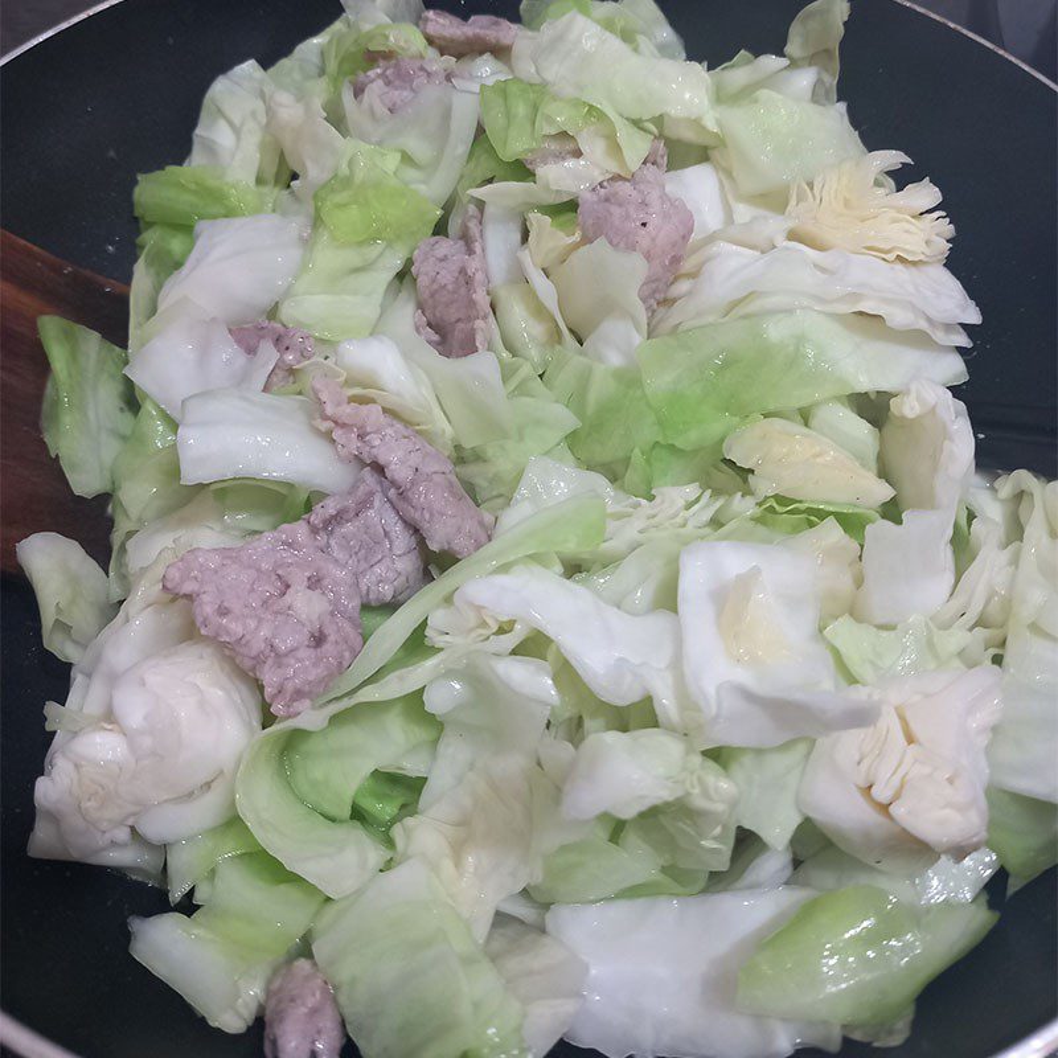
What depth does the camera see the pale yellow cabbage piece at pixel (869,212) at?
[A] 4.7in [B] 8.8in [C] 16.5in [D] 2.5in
C
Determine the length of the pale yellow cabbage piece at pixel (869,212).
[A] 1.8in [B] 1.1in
A
